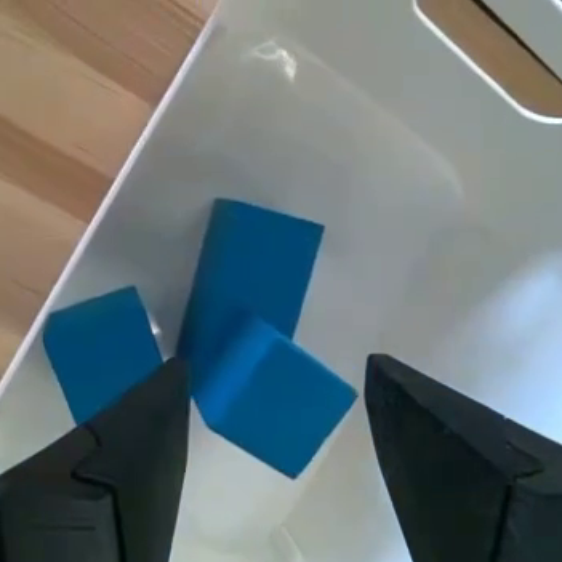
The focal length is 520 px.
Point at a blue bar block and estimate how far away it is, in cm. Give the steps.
Pixel: (98, 333)
Edge pixels: (56, 372), (150, 333)
Span in the image = sqrt((150 - 56)**2 + (372 - 333)**2) = 102 px
True span ~ 2.9 cm
Depth = focal length * true span / span in the image = 520 * 2.9 / 102 = 14.8 cm
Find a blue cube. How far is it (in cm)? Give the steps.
Pixel: (261, 244)
Edge pixels: (193, 288), (298, 317)
Span in the image = sqrt((298 - 193)**2 + (317 - 288)**2) = 109 px
True span ~ 3.6 cm
Depth = focal length * true span / span in the image = 520 * 3.6 / 109 = 17.2 cm
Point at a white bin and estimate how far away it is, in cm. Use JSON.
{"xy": [509, 216], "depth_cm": 19.9}
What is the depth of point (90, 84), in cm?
16.7
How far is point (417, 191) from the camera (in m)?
0.205
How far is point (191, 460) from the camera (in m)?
0.201
